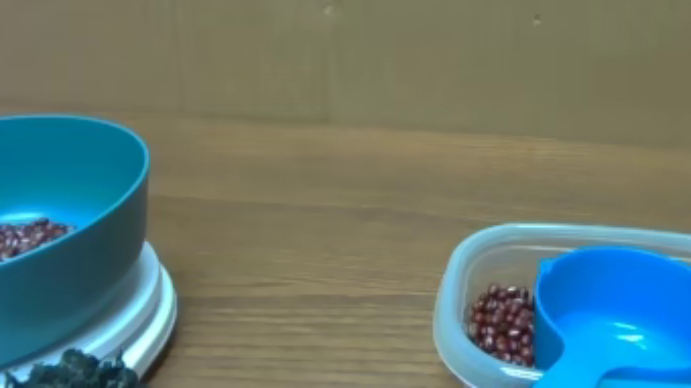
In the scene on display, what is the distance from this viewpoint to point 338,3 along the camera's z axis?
0.599m

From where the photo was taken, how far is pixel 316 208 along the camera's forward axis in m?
0.511

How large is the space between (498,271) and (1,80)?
604 mm

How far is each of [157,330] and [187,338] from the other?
0.030 m

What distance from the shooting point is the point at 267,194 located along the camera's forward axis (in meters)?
0.535

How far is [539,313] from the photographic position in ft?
0.896

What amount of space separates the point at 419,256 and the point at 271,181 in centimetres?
16.3

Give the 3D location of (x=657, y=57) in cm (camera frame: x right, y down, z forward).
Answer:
(27.6, -12.0, 54.4)

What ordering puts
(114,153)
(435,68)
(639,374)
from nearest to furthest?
(639,374)
(114,153)
(435,68)

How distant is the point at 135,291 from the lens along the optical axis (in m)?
0.368

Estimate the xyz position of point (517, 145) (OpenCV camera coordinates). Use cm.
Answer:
(15.9, -4.5, 59.4)

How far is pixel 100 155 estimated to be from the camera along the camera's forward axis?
406 mm

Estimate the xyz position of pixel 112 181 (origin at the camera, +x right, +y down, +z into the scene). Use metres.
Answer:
(-0.131, -0.008, 0.404)

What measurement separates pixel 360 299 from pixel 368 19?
0.292m

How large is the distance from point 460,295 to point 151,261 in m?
0.186

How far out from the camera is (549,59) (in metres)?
0.571

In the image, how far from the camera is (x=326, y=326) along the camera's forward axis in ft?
1.288

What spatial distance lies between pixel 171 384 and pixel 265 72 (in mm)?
359

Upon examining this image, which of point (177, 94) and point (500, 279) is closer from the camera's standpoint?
point (500, 279)

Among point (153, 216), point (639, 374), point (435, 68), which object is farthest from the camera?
point (435, 68)

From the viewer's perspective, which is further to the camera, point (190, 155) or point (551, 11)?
point (190, 155)

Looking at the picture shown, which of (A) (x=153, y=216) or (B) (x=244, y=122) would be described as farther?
(B) (x=244, y=122)

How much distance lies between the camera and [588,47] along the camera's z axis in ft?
1.826
